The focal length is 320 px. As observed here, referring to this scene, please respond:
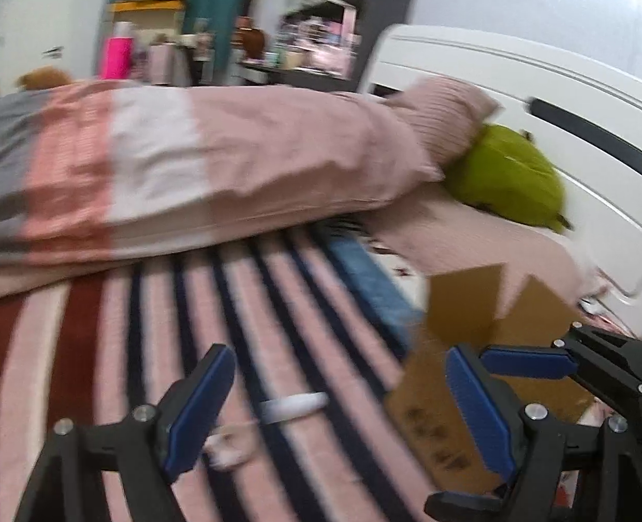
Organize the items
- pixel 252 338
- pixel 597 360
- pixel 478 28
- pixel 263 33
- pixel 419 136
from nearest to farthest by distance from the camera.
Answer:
pixel 597 360 < pixel 252 338 < pixel 419 136 < pixel 478 28 < pixel 263 33

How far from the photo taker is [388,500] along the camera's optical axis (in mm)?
239

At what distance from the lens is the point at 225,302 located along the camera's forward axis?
43.9 cm

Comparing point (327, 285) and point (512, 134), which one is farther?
point (512, 134)

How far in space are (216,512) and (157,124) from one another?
21.94 inches

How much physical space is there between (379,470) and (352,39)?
1.851 meters

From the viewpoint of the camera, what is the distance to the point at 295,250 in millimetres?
579

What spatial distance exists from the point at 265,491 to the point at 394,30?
1.627m

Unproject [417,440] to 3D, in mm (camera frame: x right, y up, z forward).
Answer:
(97, -185, 279)

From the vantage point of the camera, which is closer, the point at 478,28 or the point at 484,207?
the point at 484,207

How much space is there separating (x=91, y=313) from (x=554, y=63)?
3.878 feet

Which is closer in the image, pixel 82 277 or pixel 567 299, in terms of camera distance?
pixel 82 277

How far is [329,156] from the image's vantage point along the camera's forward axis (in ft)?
1.766

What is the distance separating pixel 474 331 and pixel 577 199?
0.593 m

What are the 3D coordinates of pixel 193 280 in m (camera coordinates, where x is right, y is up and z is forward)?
(-0.197, -0.030, 0.463)

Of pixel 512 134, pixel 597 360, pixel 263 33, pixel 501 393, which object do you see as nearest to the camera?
pixel 501 393

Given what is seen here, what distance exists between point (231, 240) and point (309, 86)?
1122 mm

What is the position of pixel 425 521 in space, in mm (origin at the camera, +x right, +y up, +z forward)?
(97, -254, 219)

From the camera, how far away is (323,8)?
164.0cm

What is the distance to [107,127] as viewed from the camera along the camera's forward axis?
0.424 meters

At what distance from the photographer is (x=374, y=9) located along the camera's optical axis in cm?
115.4

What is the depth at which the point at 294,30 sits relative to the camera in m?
1.894

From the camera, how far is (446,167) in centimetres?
72.6
